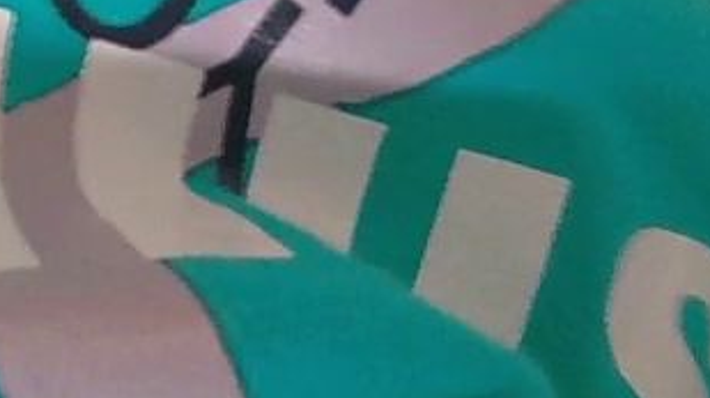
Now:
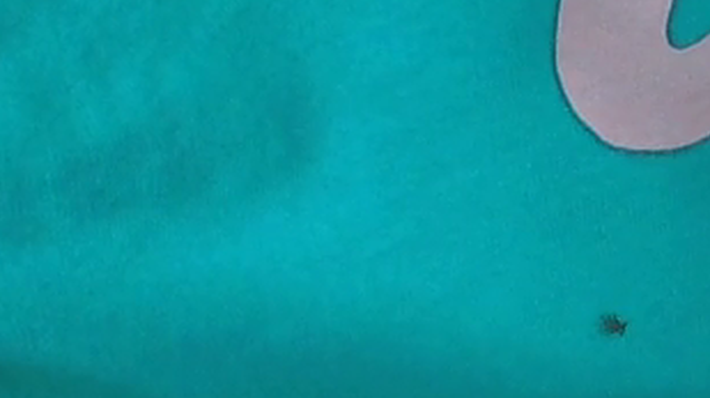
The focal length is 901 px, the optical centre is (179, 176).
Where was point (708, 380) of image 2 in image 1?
out of view
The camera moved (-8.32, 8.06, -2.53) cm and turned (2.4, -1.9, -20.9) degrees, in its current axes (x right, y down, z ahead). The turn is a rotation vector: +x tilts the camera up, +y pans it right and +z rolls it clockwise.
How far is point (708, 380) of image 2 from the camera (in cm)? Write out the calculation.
Match in image 1: out of view, so can't triangulate
Depth ≈ 11.0 cm
